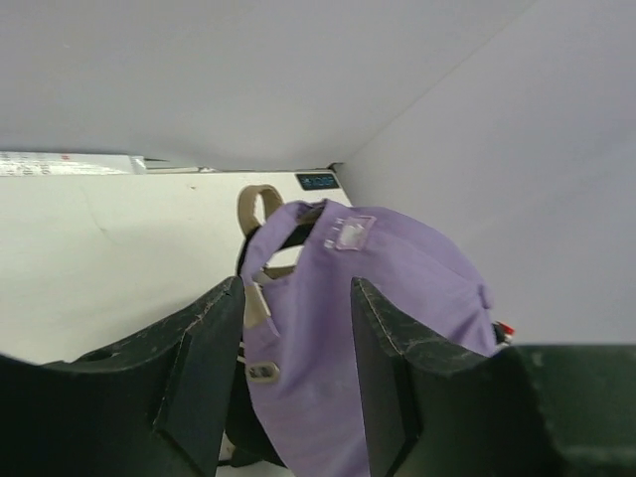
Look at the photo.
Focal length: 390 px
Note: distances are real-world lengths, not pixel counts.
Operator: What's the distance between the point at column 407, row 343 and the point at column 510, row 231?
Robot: 24.0 inches
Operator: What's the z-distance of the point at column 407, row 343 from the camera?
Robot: 3.3 inches
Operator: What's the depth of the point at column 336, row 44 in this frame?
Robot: 17.8 inches
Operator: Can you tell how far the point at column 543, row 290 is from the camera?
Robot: 23.5 inches
